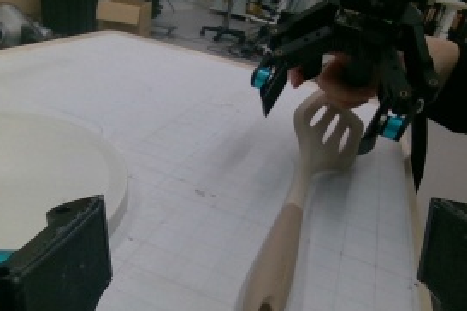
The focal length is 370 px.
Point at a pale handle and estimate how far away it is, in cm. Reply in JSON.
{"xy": [274, 265], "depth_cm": 20.6}
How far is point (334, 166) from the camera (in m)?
0.36
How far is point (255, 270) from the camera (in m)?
0.20
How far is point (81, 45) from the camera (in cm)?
55.9
